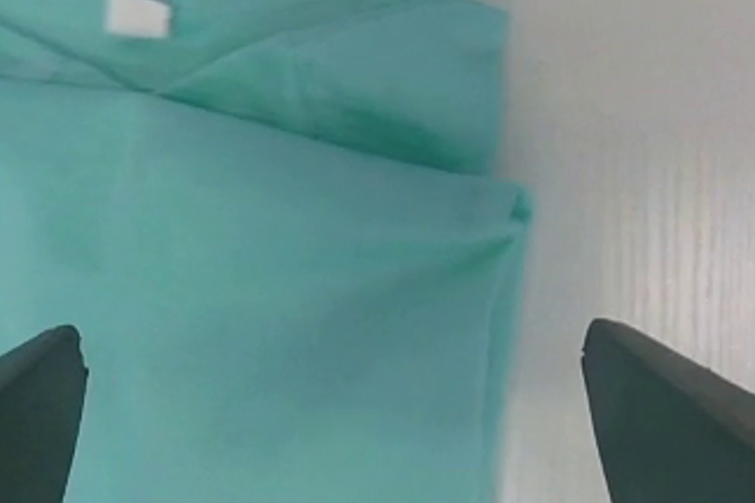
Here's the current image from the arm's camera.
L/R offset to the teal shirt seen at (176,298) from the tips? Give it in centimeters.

5.7 centimeters to the left.

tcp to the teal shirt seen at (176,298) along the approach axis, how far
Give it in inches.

About 4.3 inches.

